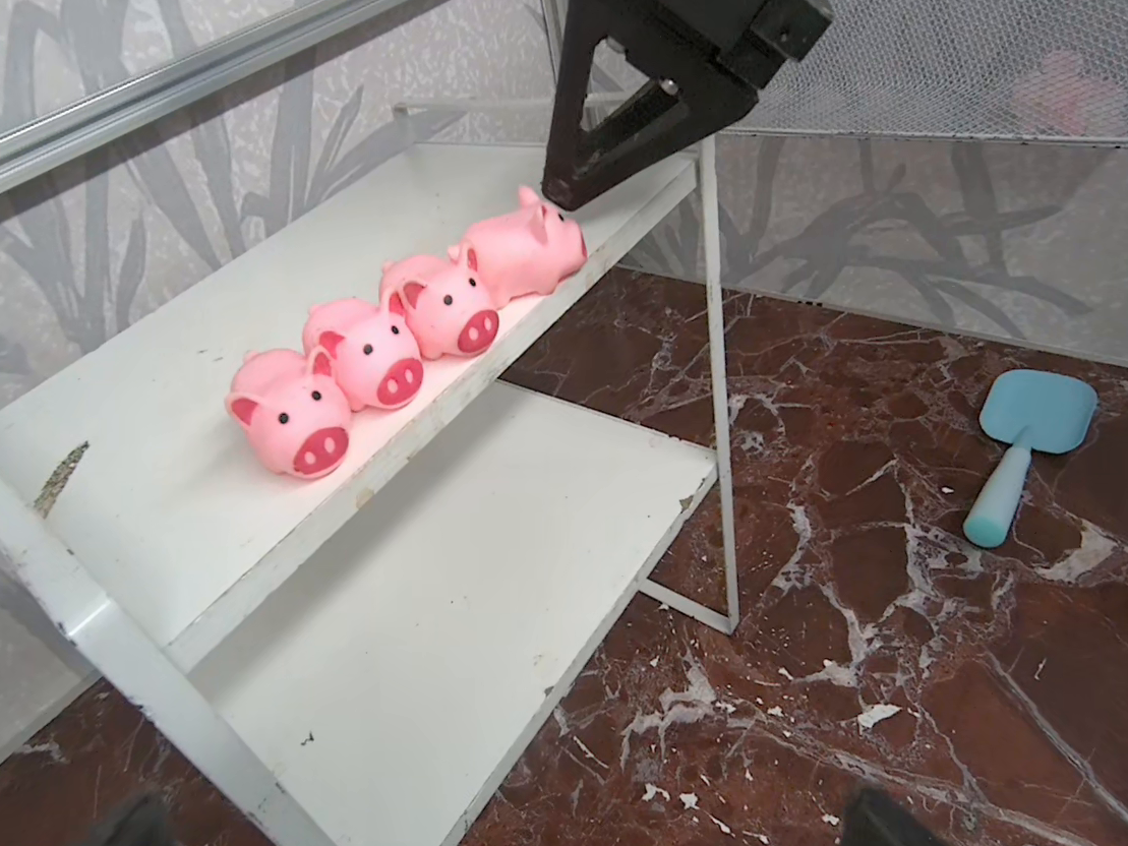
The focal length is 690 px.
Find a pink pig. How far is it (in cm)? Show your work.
Pixel: (289, 406)
Opposite edges: (267, 352), (314, 477)
Span in pixels = √((314 − 267)² + (477 − 352)²) = 134 px
Real span ≈ 4.0 cm
Depth = focal length × real span ÷ span in pixels = 690 × 4.0 ÷ 134 = 20.6 cm
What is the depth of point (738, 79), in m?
0.210
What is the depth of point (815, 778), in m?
0.427
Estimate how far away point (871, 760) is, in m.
0.426
